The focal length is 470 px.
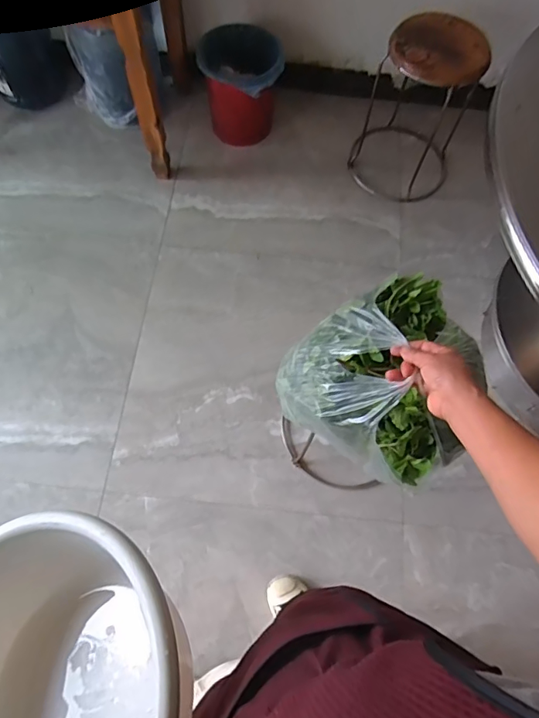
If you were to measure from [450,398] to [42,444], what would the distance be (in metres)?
1.154

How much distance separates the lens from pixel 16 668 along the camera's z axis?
59.2cm

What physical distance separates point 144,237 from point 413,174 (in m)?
0.956

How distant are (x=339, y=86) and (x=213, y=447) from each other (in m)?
1.430

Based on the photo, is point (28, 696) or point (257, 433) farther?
point (257, 433)

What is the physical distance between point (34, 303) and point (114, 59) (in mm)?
836

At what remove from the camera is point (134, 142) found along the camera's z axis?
1776 millimetres

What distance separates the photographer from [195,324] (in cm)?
147.9

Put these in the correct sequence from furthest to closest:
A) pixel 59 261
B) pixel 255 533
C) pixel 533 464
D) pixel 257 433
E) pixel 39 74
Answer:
pixel 39 74, pixel 59 261, pixel 257 433, pixel 255 533, pixel 533 464

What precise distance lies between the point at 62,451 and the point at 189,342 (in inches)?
18.54

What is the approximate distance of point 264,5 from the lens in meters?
1.686

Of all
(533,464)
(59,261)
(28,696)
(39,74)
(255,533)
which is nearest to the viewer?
(533,464)

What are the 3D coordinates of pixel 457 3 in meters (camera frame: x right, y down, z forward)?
(0.739, -1.398, 1.863)

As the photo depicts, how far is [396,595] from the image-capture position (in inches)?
46.84

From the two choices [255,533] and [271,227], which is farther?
[271,227]

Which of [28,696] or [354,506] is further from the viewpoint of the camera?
[354,506]

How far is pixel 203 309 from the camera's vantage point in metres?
1.497

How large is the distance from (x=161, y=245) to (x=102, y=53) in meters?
0.636

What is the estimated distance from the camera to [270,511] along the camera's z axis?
1269 mm

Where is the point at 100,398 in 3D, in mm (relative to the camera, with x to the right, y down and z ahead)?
(-490, 115, 1375)

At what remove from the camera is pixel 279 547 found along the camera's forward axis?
1.211 m

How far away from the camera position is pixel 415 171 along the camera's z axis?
1652mm

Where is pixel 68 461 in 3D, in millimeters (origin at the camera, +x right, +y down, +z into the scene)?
(-551, 281, 1302)
